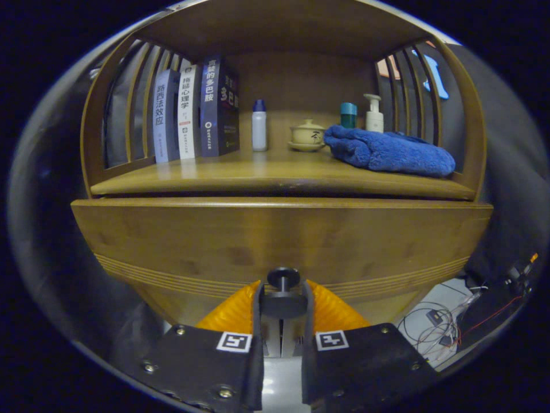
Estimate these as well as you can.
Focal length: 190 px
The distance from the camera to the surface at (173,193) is 6.2 inches.
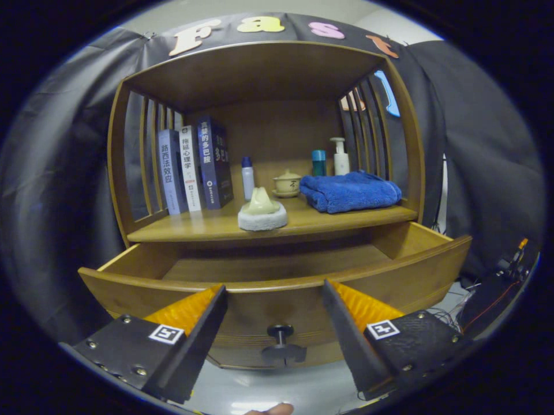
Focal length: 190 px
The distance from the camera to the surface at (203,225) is 12.5 inches.
